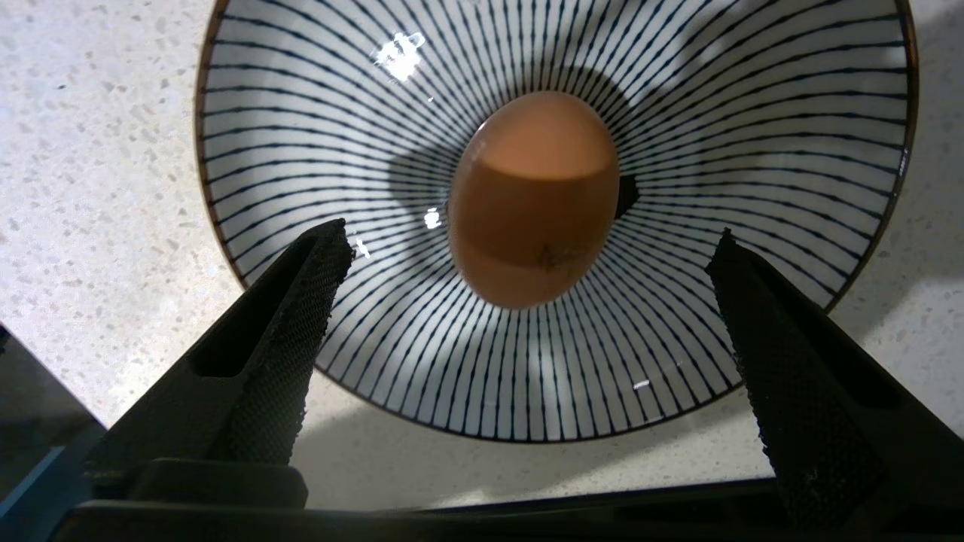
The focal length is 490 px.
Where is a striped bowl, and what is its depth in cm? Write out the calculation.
Position in the image: (300, 97)
Opposite edges: (213, 221), (884, 221)
Span in the image = 884 − 213 = 671 px
Real span ≈ 18.5 cm
Depth = focal length × real span ÷ span in the image = 490 × 18.5 ÷ 671 = 13.5 cm
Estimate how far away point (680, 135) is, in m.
0.142
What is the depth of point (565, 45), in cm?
13.2
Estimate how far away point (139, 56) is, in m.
0.146
